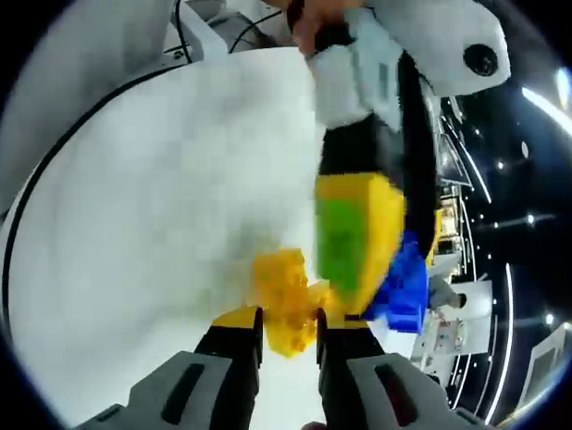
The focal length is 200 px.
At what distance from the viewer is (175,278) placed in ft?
0.32

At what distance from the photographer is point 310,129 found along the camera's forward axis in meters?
0.22

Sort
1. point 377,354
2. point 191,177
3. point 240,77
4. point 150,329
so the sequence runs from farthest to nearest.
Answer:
point 240,77 → point 191,177 → point 150,329 → point 377,354

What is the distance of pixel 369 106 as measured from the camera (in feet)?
0.16

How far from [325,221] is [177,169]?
98mm

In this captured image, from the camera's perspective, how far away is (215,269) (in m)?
0.12

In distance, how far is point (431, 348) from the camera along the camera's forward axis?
81.95 inches

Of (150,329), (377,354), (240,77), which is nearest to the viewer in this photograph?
(377,354)

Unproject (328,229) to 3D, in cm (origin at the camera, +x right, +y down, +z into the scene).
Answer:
(1.3, 0.4, 6.0)

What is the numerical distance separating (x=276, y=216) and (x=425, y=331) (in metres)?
3.34

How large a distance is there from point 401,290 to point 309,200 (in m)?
0.24

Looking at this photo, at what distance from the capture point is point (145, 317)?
78 millimetres

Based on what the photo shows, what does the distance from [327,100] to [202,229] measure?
0.326 ft

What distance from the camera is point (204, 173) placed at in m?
0.12

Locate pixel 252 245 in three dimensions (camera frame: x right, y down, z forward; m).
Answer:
(-0.024, 0.022, 0.139)

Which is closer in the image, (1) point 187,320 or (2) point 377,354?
(2) point 377,354

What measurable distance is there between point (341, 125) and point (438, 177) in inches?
3.02

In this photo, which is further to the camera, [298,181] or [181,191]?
[298,181]

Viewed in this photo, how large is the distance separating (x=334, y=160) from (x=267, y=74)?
0.613 feet

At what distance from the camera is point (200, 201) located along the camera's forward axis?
11.6 centimetres

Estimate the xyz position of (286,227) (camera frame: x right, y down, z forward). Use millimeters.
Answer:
(0, 11, 165)

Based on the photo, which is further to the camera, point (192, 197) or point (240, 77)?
point (240, 77)

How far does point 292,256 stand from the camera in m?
0.13
